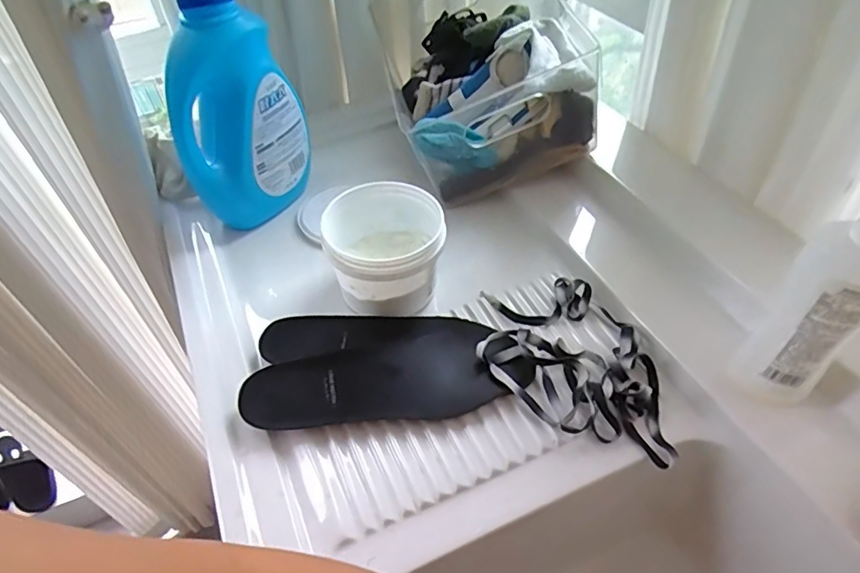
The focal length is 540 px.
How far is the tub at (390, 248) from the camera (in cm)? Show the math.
Edge pixels: (383, 181), (383, 316)
True size ≈ 14.7 cm
Size in the image = 316 - 181 = 135 px
Depth = focal length · true size / size in the image = 540 · 14.7 / 135 = 58.8 cm
